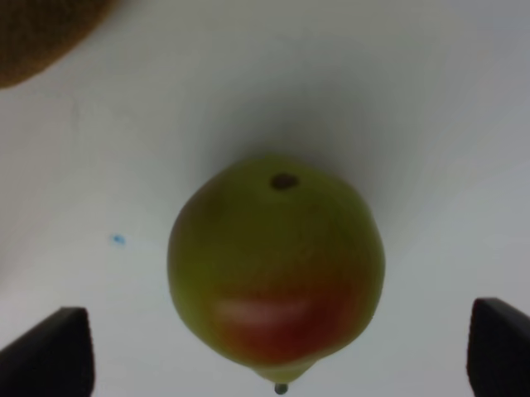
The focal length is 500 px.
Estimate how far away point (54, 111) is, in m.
0.19
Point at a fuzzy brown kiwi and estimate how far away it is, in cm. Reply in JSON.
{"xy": [39, 29], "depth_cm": 13.5}
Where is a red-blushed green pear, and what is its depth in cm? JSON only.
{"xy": [277, 256], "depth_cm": 13.3}
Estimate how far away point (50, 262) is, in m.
0.21
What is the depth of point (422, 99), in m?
0.18
